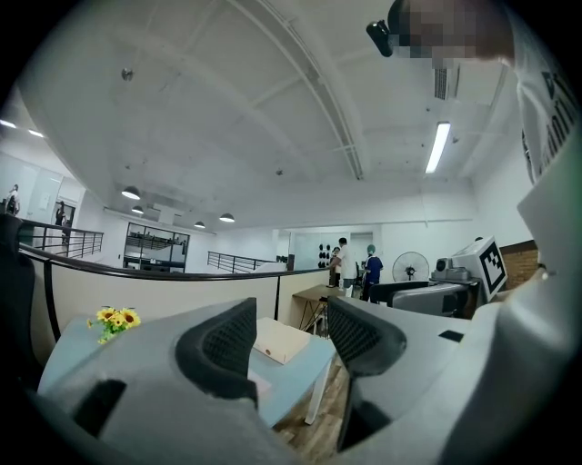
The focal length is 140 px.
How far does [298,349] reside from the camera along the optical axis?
20.99 inches

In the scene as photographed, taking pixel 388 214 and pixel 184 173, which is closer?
pixel 388 214

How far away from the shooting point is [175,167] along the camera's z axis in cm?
340.3

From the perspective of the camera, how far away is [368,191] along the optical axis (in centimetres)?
316.2

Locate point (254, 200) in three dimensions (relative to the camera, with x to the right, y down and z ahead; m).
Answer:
(-1.446, -1.263, 5.621)

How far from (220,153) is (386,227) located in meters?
4.524

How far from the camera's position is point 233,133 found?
100.30 inches

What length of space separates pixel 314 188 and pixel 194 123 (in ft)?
11.755

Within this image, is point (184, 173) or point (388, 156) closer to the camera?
point (388, 156)

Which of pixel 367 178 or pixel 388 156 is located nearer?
pixel 388 156

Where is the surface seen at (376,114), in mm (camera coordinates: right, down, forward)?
(1465, -1912, 1622)

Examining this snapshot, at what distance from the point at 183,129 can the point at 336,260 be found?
4643 millimetres

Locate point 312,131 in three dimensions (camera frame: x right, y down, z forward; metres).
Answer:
(0.483, -1.995, 2.385)

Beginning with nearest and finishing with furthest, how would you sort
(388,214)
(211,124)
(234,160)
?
(211,124), (388,214), (234,160)

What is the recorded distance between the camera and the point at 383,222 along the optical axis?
2.836 meters

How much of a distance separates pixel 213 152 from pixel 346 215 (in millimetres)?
3885

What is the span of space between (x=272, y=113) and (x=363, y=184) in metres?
2.745

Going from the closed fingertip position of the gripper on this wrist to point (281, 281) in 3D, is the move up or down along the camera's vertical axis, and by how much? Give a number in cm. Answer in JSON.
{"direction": "down", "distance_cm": 55.0}

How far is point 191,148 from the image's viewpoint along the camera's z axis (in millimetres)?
2804

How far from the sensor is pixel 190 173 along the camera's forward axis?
3847mm

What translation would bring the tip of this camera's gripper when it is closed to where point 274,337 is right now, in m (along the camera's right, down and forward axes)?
(-0.079, 0.484, 0.468)

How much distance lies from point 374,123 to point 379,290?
2881 mm

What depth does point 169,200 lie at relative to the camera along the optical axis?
517.3 centimetres

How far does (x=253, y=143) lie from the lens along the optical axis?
9.270ft

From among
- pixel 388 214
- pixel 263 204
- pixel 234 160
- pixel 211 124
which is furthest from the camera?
pixel 263 204

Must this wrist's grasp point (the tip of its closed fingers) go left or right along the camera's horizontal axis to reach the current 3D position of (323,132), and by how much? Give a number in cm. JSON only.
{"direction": "right", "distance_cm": 69.2}

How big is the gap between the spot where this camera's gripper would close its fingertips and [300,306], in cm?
204.6
